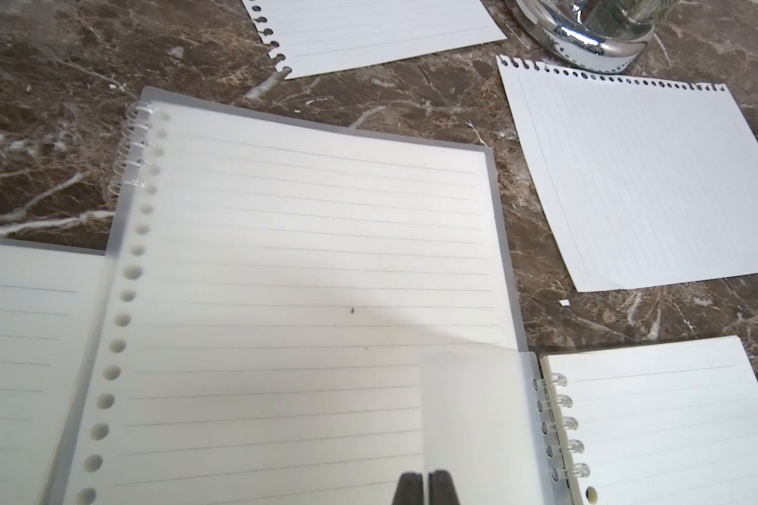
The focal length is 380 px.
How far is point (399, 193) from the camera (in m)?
0.207
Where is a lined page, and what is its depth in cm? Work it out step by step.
Pixel: (345, 8)
Edge pixels: (248, 12), (488, 12)
Span in the image = 488 - 248 = 240 px
Actual span ≈ 17.7 cm
Depth = focal length × actual span / span in the image = 380 × 17.7 / 240 = 28.0 cm
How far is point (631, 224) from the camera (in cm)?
25.6
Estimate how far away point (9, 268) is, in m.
0.145
